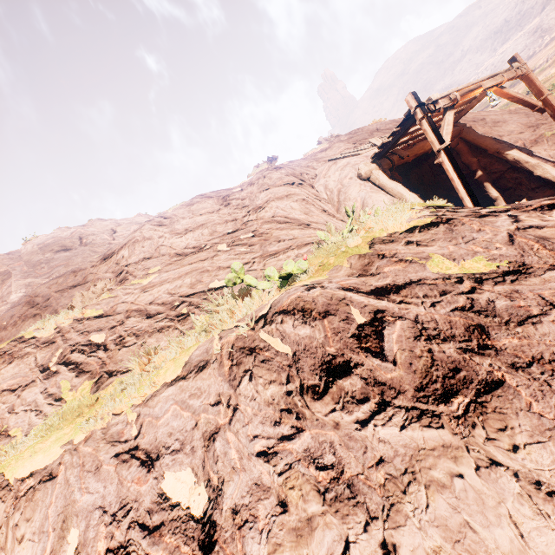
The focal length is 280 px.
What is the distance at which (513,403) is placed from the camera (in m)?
1.42

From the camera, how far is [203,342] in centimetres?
276

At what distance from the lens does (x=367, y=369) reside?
1.83 m

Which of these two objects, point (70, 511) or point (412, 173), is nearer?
point (70, 511)

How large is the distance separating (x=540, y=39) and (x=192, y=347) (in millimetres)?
108153

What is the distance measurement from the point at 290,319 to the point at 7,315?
41.6 feet

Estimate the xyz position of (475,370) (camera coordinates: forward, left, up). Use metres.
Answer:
(1.60, -1.14, -0.54)

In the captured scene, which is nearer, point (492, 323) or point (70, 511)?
point (492, 323)

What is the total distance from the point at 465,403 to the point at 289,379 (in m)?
1.07

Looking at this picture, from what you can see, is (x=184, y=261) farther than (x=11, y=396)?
Yes

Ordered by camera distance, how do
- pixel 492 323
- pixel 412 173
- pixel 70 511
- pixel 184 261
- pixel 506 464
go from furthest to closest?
1. pixel 412 173
2. pixel 184 261
3. pixel 70 511
4. pixel 492 323
5. pixel 506 464

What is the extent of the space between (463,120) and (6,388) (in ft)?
58.0

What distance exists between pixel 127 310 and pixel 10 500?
4289mm

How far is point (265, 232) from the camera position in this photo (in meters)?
7.61

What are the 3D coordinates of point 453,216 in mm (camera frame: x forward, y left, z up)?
(2730, -1736, 602)

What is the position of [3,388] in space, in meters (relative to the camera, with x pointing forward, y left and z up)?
(4.90, 4.83, -1.97)

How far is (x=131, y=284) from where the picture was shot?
24.3ft

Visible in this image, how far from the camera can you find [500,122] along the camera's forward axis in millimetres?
11883

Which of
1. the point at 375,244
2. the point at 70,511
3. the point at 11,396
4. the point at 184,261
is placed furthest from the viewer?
the point at 184,261

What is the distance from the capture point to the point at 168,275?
23.3 feet

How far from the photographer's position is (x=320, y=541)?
1.36 meters

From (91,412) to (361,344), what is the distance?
2.74 m

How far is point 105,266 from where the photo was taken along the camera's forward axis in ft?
33.1
